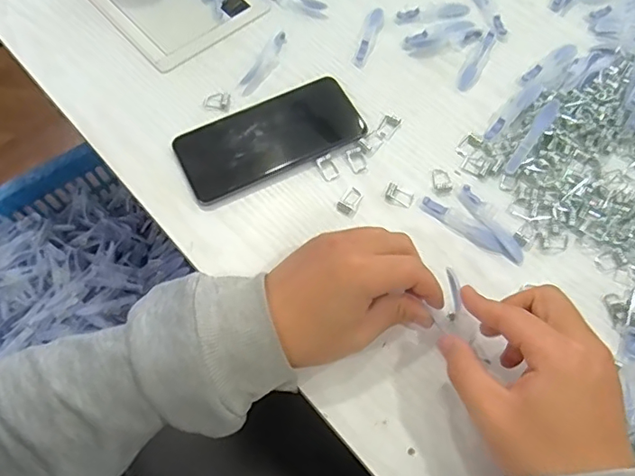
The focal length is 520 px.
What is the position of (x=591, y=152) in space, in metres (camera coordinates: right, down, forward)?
(0.241, -0.075, 0.447)

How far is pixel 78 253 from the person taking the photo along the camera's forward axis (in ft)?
2.715

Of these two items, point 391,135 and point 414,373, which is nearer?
point 414,373

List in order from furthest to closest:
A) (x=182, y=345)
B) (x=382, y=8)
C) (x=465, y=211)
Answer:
1. (x=382, y=8)
2. (x=465, y=211)
3. (x=182, y=345)

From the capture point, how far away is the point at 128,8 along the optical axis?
1.820ft

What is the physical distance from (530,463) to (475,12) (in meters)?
0.438

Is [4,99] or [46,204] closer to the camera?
[46,204]

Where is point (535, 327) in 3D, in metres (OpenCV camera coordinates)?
(0.130, 0.054, 0.305)

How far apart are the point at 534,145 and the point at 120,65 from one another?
395 mm

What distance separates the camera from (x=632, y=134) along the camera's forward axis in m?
0.451

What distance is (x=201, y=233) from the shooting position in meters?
0.437

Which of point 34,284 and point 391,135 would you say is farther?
point 34,284

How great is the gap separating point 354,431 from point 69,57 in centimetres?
44.5

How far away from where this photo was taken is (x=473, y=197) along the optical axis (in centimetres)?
43.3

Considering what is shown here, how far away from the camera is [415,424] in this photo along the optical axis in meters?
0.365

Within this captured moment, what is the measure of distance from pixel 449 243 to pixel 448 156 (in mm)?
87

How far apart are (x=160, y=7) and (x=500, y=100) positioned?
1.177 ft

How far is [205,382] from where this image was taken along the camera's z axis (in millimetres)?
342

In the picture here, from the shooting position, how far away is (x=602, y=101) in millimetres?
463

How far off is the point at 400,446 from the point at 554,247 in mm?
202

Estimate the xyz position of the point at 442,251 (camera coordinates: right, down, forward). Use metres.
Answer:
(0.102, 0.011, 0.420)

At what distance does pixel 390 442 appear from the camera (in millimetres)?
360

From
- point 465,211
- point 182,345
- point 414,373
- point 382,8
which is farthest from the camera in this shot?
point 382,8
